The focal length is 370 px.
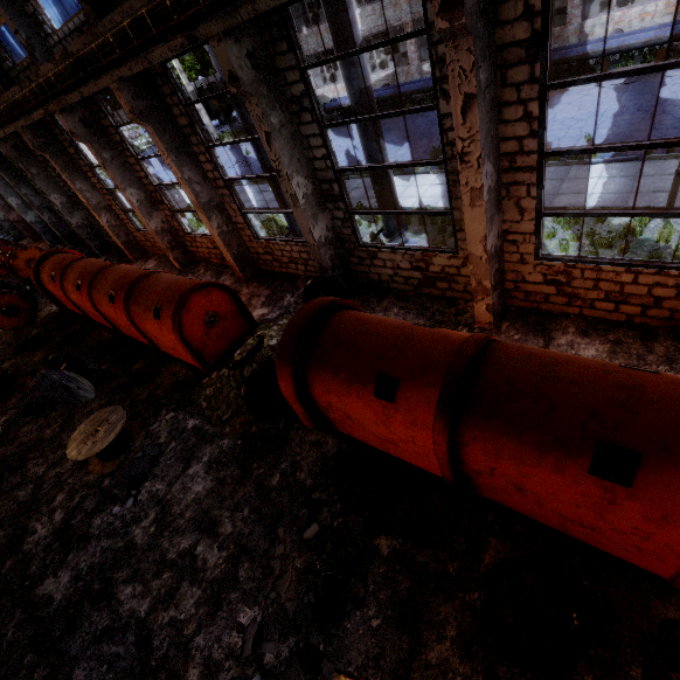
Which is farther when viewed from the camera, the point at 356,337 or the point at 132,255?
the point at 132,255

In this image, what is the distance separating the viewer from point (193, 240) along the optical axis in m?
15.8

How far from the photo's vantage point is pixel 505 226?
7.43 m

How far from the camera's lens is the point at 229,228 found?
12.9 metres

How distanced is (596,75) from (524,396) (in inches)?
179

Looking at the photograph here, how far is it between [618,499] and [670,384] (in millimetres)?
1440

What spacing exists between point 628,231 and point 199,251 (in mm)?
15045

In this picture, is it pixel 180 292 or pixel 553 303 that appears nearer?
pixel 553 303

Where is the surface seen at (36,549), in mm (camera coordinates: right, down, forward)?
(-6775, 4706, 8377)

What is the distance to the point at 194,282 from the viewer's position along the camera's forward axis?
10457 millimetres

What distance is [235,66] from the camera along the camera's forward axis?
7315mm

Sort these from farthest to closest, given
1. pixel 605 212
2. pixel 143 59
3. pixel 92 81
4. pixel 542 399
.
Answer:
pixel 92 81 → pixel 143 59 → pixel 605 212 → pixel 542 399

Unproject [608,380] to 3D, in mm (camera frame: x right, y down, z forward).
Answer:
(3240, 491, 4424)

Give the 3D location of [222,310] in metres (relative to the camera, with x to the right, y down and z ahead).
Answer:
(-3.34, -0.84, 10.81)

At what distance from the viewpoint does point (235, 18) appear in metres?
6.61

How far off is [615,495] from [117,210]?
69.3 ft

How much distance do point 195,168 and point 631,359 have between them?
1226 centimetres

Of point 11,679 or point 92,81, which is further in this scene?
point 92,81

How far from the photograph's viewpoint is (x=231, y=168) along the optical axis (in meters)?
28.8

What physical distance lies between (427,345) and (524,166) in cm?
364

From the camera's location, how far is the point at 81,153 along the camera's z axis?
16.3 metres

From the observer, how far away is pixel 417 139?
20.1 meters

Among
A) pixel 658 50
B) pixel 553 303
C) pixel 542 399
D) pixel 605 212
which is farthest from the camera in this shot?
pixel 658 50
